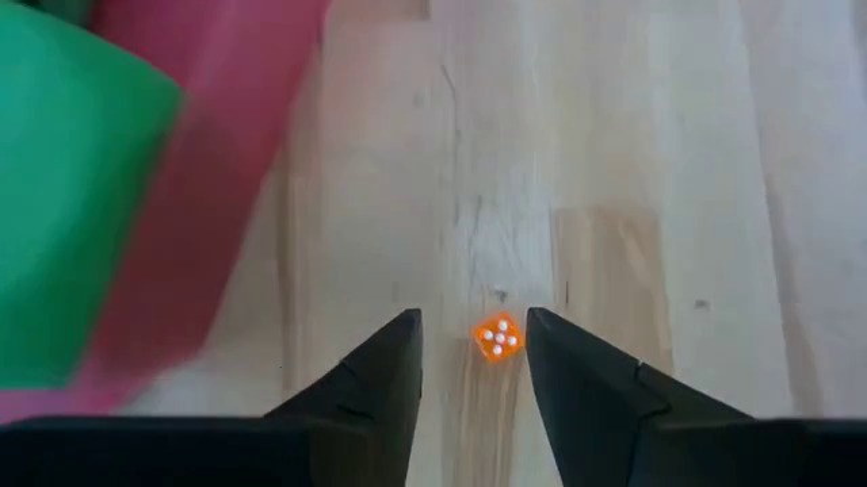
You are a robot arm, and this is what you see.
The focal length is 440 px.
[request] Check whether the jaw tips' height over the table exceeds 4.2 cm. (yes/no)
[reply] yes
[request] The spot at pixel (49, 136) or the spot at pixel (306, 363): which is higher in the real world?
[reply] the spot at pixel (49, 136)
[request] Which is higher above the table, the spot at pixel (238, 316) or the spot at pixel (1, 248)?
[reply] the spot at pixel (1, 248)
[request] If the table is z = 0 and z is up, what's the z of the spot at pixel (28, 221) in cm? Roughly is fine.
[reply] about 8 cm
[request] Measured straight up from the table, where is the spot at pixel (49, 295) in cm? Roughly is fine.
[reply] about 8 cm
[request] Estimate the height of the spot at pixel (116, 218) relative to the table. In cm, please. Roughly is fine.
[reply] about 7 cm
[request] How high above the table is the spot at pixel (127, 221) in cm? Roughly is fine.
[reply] about 7 cm
